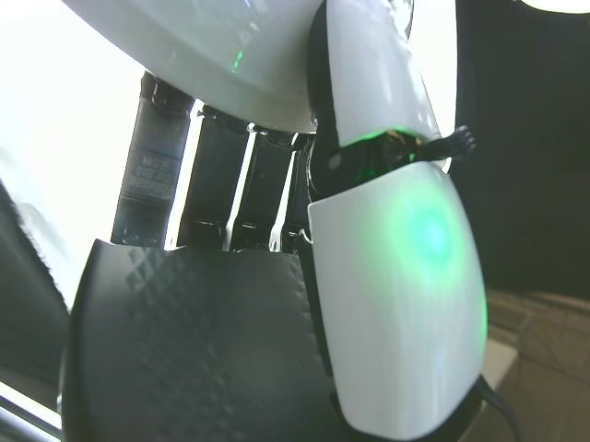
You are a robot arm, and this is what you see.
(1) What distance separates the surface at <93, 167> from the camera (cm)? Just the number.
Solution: 39.5
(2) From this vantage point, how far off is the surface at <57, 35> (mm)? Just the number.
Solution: 334
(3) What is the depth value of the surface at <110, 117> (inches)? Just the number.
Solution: 15.1
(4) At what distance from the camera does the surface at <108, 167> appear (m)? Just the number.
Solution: 0.400
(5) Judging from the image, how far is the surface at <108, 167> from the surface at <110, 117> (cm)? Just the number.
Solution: 6.3
